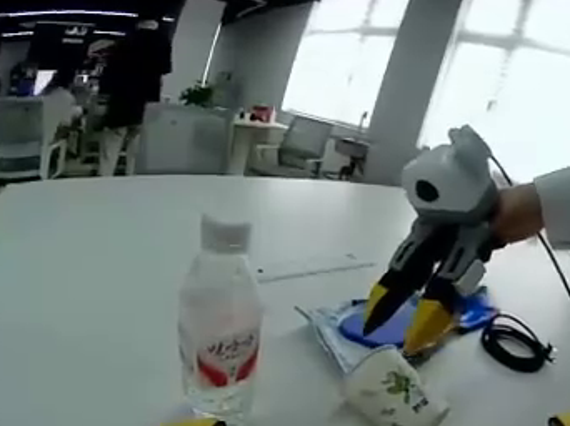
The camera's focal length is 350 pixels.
[request] Looking at this photo, is pixel x=289, y=94 farther from the camera than pixel x=400, y=37?
[reply] yes
[request] Checking: how far is pixel x=550, y=410 from my camera right now? Measure in millimetres. Number only.
[reply] 278
[request] What's the z-distance of pixel x=154, y=210 from the camera? Measure in millimetres. Number only.
[reply] 705
